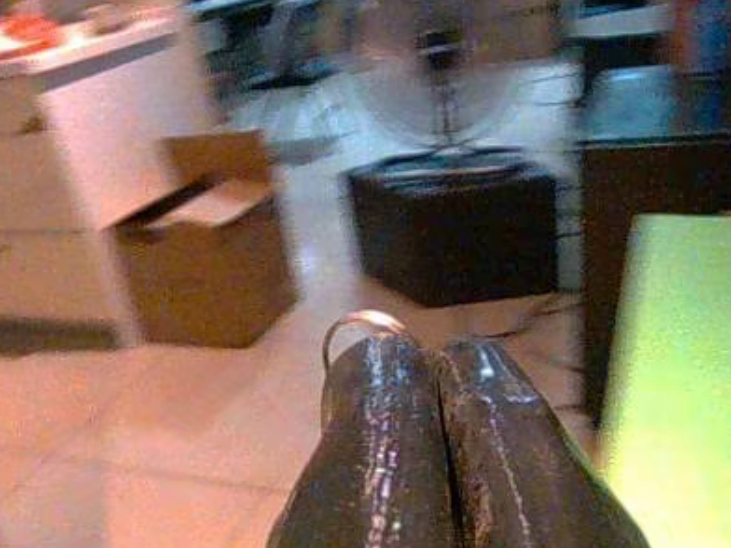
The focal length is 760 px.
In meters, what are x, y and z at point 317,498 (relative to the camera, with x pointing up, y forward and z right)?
(-0.020, 0.065, -0.004)

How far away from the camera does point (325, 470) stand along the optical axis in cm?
6.8

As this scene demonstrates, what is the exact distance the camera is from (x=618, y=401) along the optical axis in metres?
0.492

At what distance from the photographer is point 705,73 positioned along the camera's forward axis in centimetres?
118.5

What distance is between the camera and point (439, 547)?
61 mm

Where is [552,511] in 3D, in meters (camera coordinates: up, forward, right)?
(-0.020, 0.062, 0.016)

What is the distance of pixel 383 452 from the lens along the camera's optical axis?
0.068 meters

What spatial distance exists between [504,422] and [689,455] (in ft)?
1.368

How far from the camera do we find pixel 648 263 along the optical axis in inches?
25.38

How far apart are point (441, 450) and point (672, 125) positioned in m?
1.038

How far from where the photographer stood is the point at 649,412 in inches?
18.77

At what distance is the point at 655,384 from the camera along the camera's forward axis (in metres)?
0.499

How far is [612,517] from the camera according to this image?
6.4 cm

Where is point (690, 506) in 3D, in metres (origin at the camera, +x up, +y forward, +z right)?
(-0.128, 0.405, 0.179)
